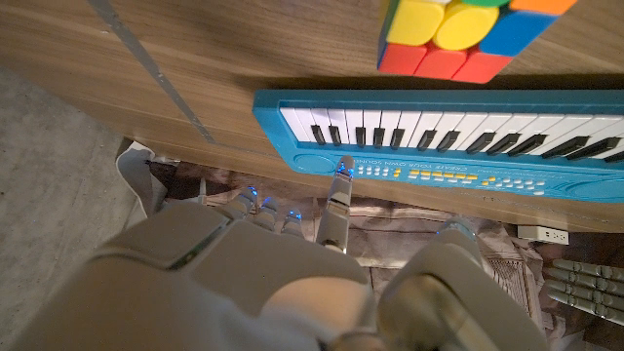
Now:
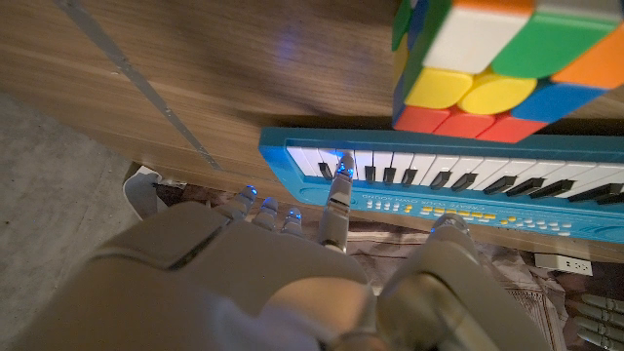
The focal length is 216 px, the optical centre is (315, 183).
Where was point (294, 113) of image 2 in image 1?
[287, 75]
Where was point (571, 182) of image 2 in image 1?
[543, 137]
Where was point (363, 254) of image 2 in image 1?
[356, 229]
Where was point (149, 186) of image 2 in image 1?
[142, 163]
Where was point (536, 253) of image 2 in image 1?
[519, 226]
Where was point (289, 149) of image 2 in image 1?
[282, 111]
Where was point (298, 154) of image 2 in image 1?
[292, 116]
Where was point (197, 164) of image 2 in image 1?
[191, 138]
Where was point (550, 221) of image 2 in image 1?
[526, 180]
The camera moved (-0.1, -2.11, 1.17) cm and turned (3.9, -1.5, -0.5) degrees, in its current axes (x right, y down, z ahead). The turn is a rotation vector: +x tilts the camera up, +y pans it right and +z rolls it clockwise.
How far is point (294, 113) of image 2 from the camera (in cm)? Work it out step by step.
Match in image 1: (287, 75)
Lens distortion: small, but non-square pixels can throw off triangulation
Depth by eye ≈ 20.4 cm
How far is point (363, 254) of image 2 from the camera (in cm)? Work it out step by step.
Match in image 1: (356, 229)
Lens distortion: small
With the camera's turn undone = (356, 229) rotated by (-3.9, 1.5, 0.5) degrees = (362, 245)
Shift in y = 245 - 254 = -9 px, too small to triangulate
Depth by eye ≈ 73.5 cm
